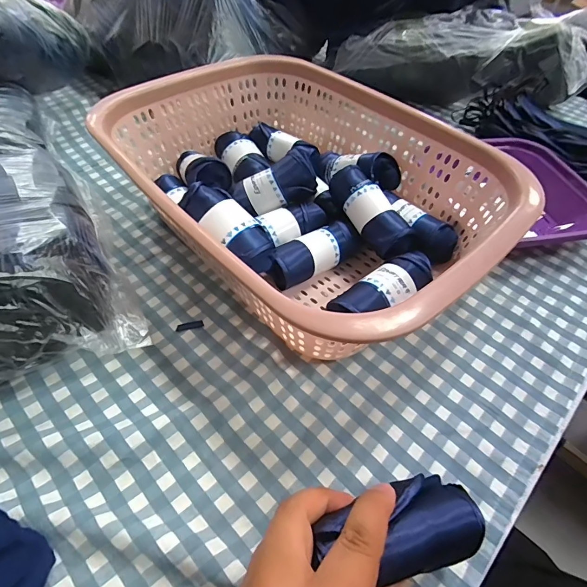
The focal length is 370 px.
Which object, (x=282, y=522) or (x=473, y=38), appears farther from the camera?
(x=473, y=38)

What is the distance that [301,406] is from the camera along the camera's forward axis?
0.948 ft

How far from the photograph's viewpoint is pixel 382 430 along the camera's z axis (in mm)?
280

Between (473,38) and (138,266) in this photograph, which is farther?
(473,38)

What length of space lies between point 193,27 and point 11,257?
1.298 feet

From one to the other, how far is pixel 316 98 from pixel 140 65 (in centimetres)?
26.9

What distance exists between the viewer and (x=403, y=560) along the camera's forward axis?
7.28 inches

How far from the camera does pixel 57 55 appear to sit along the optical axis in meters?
0.48

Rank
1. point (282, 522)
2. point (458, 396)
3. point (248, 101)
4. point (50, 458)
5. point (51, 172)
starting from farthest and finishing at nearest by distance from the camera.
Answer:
1. point (248, 101)
2. point (51, 172)
3. point (458, 396)
4. point (50, 458)
5. point (282, 522)

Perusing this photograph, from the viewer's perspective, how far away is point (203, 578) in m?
0.22

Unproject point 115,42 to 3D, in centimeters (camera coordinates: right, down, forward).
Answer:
(-25.3, -35.8, 52.6)

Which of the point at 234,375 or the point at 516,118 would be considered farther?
the point at 516,118

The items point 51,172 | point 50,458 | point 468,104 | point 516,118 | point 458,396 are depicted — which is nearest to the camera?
point 50,458

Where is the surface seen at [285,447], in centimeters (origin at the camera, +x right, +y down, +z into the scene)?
(-0.6, 11.2, 26.9)

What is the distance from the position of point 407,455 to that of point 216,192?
10.33 inches

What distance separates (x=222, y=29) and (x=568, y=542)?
4.549 ft

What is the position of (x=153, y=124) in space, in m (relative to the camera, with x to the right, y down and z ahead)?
(-0.153, -0.186, 0.406)

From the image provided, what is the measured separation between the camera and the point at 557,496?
1010 mm

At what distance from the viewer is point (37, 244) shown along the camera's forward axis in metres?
0.27

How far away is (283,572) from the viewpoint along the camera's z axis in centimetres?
16.7

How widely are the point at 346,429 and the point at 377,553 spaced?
110 mm

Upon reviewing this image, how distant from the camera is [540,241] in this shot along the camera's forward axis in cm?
36.8

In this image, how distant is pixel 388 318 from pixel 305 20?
1.808 ft
